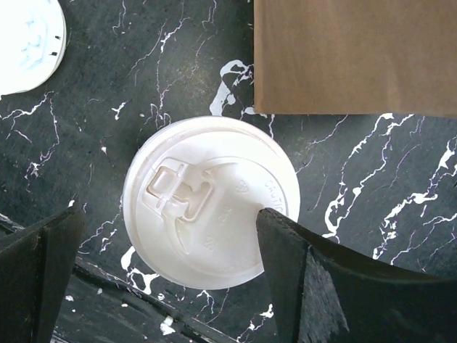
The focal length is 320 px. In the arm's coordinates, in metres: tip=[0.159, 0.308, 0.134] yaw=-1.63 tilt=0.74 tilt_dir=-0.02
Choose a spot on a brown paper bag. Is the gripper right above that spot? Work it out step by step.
Brown paper bag: at (355, 56)
Going straight down, the gripper lands at: (167, 214)
Offset right in the image ≈ 0.075 m
Offset up in the image ≈ 0.068 m
Image right, in the arm's axes = (cos(yaw), sin(yaw)) = (cos(-1.63), sin(-1.63)) = (-0.059, -0.998)
Image up, in the arm's axes = (-sin(yaw), cos(yaw)) = (0.998, -0.059)
Move = offset right × image right + offset up × image up = 0.075 × (-0.059, -0.998) + 0.068 × (0.998, -0.059) = (0.063, -0.079) m
Target = tip + move = (0.159, 0.308) + (0.063, -0.079) = (0.222, 0.229) m
Distance to move = √(0.063² + (-0.079)²) = 0.101 m
Lined up (within 0.02 m)? 0.101 ≥ 0.02, so no
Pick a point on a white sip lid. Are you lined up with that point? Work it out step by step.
White sip lid: at (212, 173)
Going straight down, the gripper lands at: (167, 214)
Offset right in the image ≈ 0.021 m
Offset up in the image ≈ 0.020 m
Image right, in the arm's axes = (cos(yaw), sin(yaw)) = (cos(-1.63), sin(-1.63)) = (-0.059, -0.998)
Image up, in the arm's axes = (-sin(yaw), cos(yaw)) = (0.998, -0.059)
Move = offset right × image right + offset up × image up = 0.021 × (-0.059, -0.998) + 0.020 × (0.998, -0.059) = (0.019, -0.022) m
Target = tip + move = (0.159, 0.308) + (0.019, -0.022) = (0.178, 0.286) m
Distance to move = √(0.019² + (-0.022)²) = 0.029 m
Lined up (within 0.02 m)? 0.029 ≥ 0.02, so no
